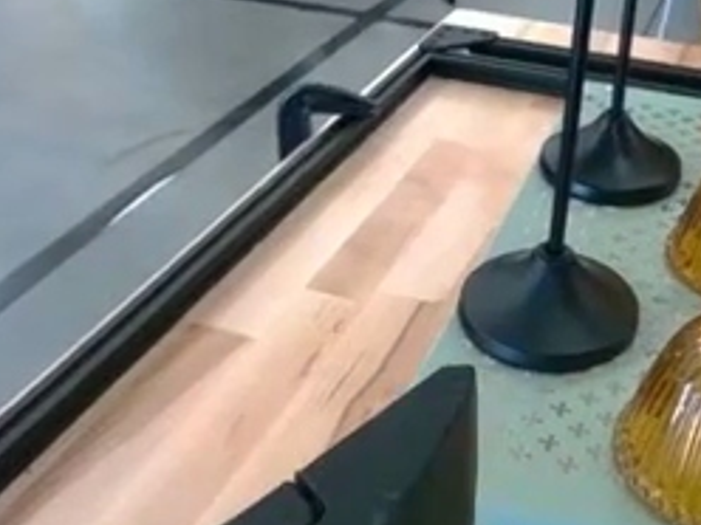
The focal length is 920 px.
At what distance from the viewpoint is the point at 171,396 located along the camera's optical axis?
0.498 m

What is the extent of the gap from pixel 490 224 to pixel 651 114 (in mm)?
175

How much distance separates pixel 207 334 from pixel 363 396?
0.103m

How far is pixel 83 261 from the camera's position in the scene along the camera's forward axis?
6.591ft

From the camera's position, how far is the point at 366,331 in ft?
1.725

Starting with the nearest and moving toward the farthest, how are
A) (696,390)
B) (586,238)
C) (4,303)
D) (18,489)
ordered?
(696,390) → (586,238) → (18,489) → (4,303)

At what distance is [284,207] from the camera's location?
62.8 centimetres

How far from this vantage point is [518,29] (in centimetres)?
85.0

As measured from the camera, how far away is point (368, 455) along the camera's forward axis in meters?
0.082

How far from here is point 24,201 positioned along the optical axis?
2183mm

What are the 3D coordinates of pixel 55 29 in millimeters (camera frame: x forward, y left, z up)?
(2873, 834, 683)

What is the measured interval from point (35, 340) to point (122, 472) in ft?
4.761

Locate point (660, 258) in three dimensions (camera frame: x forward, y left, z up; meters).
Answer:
(0.352, -0.124, 0.002)

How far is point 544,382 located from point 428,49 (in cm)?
55.7

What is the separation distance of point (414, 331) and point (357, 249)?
0.292ft

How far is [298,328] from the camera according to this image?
531 millimetres

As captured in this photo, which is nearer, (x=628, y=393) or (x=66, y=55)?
(x=628, y=393)

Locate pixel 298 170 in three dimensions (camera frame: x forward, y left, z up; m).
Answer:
(0.654, 0.032, 0.064)

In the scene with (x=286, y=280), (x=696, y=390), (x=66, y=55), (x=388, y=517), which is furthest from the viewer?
(x=66, y=55)

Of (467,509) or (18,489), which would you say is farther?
(18,489)

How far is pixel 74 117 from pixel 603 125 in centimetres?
223.9

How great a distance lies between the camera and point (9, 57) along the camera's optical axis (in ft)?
9.030

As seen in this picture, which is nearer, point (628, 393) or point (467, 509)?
point (467, 509)
